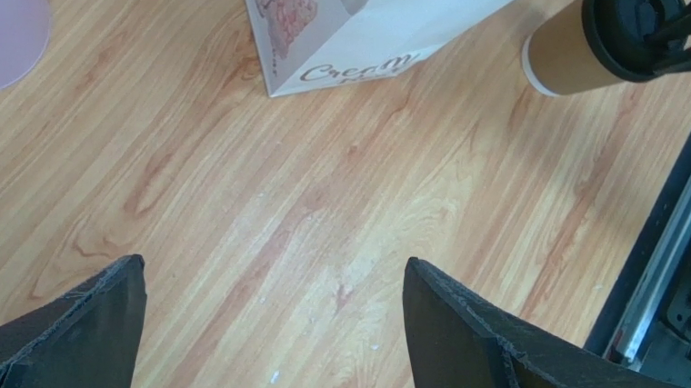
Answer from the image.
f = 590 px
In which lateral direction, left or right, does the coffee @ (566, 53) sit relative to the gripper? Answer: right
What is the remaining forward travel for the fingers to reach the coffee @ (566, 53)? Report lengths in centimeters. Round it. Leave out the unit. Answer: 30
